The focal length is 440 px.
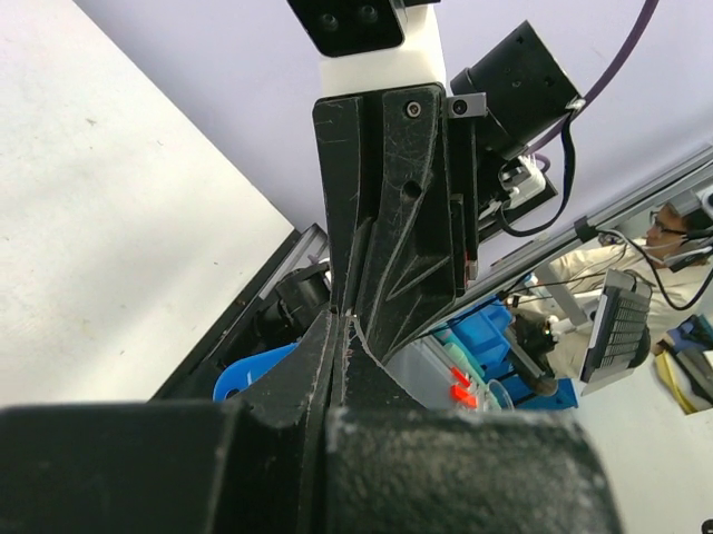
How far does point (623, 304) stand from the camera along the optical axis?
25.00 inches

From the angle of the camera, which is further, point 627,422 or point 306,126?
point 627,422

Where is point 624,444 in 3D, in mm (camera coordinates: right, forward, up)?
(1387, 2221, -885)

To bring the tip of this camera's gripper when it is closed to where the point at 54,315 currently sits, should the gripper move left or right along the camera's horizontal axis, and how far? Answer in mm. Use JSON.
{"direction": "left", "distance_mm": 303}

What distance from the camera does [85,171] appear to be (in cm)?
55.9

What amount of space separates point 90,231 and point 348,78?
45.3 cm

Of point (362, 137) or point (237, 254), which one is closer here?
point (362, 137)

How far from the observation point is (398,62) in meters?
0.19

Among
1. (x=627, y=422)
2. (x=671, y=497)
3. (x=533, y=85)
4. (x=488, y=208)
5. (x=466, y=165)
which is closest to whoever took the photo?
(x=466, y=165)

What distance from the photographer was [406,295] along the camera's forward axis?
0.629 ft

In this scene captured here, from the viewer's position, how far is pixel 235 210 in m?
0.73

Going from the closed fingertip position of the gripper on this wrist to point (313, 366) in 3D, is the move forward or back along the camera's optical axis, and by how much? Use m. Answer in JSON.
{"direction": "back", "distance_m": 0.053}

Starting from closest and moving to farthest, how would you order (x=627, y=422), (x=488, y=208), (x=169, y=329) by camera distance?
(x=488, y=208)
(x=169, y=329)
(x=627, y=422)

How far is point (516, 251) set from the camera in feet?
2.58

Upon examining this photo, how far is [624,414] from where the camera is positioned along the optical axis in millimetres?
2328

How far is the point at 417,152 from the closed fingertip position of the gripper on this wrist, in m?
0.08

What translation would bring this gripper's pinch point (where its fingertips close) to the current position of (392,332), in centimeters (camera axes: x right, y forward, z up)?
(2.1, 3.2, -0.8)

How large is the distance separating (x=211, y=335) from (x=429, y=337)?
21.88 inches

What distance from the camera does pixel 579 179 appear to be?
27.68 inches

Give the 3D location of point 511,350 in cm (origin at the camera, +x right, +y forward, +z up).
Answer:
(51.0, 141.2, -25.5)

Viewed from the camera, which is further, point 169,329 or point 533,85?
point 169,329

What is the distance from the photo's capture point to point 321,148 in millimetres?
192

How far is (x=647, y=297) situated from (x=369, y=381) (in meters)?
0.89

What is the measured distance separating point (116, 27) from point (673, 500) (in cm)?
258.9

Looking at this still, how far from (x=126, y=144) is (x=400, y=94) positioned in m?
0.59

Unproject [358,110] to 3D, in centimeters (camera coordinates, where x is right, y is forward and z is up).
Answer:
(0.2, 18.4, 6.8)

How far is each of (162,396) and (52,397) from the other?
105mm
